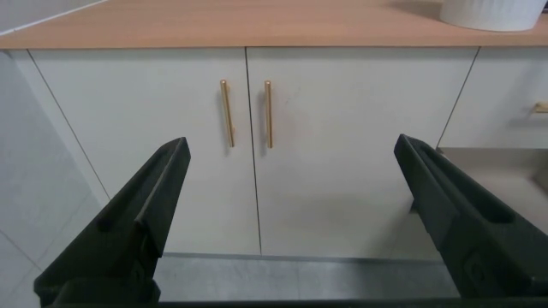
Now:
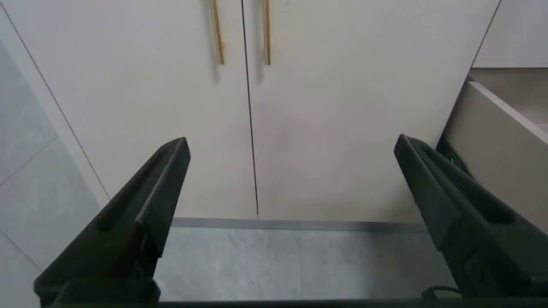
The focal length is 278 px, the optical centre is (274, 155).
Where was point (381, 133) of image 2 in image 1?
[366, 192]
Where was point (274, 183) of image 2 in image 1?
[275, 228]
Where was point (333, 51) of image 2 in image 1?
[324, 135]
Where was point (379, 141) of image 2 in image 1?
[365, 198]
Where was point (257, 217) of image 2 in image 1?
[260, 253]
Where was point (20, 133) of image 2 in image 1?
[63, 196]
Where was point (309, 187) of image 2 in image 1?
[305, 231]
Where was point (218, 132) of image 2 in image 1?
[228, 190]
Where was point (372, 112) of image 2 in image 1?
[357, 177]
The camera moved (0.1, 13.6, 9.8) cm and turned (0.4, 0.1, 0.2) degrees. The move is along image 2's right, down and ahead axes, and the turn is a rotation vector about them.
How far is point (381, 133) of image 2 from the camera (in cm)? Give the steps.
In image 1: (366, 192)
Lens distortion: small
Without the rotation = (366, 192) rotated by (-0.4, -0.1, -0.2) degrees = (366, 194)
Shift in y = 194 - 133 = 61 px
Pixels from centre = 194 - 155 = 39 px
Depth = (focal length · move down - pixels from centre · move ahead) / shift = (278 · 13.6 - 39 · 9.8) / 61 = (3780.8 - 382.2) / 61 = 3398.6 / 61 = 55.7 cm
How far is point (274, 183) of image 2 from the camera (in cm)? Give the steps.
In image 1: (275, 228)
Lens distortion: small
Without the rotation = (275, 228) rotated by (-0.4, -0.1, -0.2) degrees = (275, 230)
Shift in y = 230 - 183 = 47 px
Pixels from centre = 230 - 155 = 75 px
Depth = (focal length · move down - pixels from centre · move ahead) / shift = (278 · 13.6 - 75 · 9.8) / 47 = (3780.8 - 735) / 47 = 3045.8 / 47 = 64.8 cm
